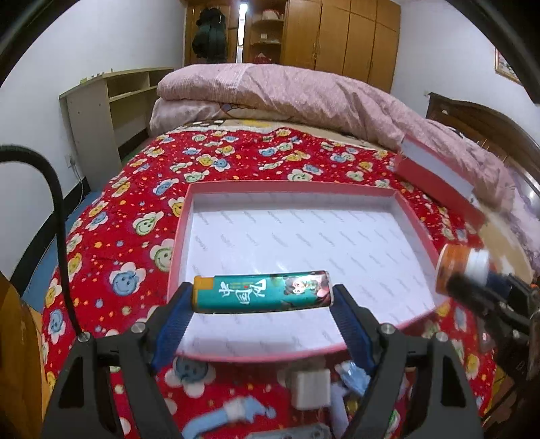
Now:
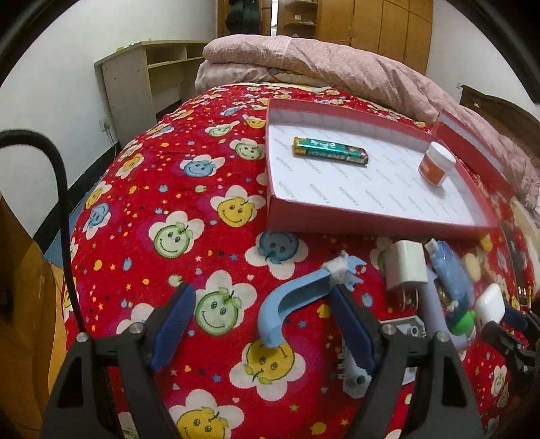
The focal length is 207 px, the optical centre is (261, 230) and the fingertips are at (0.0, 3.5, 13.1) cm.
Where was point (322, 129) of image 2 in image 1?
[250, 209]
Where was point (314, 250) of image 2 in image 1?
[220, 376]
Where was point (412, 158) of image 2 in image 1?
[360, 225]
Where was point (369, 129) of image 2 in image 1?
[307, 198]
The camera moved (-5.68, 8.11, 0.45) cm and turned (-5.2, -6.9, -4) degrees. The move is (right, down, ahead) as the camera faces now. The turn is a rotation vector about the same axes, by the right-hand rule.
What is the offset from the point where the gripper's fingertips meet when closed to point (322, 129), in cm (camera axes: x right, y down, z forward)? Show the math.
In image 1: (250, 209)
Lens distortion: too large to triangulate
Depth by eye ≈ 22.8 cm
Right of the camera ≈ 7.7 cm
Down from the camera ≈ -12.6 cm
Offset = (right, down, depth) − fingertips = (7.7, -12.6, 22.8) − (0.0, 3.5, 13.1) = (7.7, -16.1, 9.7) cm
If I closed now, would that point be between the fingertips? no
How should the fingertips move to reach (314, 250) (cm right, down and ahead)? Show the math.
In image 1: (220, 376)
Lens distortion: too large to triangulate
Depth by eye ≈ 13.6 cm
Right of the camera = (x − centre x) × depth / focal length = (314 − 261) × 13.6 / 207 = 3.5 cm
Down from the camera = (y − centre y) × depth / focal length = (250 − 230) × 13.6 / 207 = 1.3 cm
Offset = (right, down, depth) − fingertips = (3.5, 1.3, 13.6) − (0.0, 3.5, 13.1) = (3.5, -2.2, 0.5) cm
If I closed now, would that point be between the fingertips? no
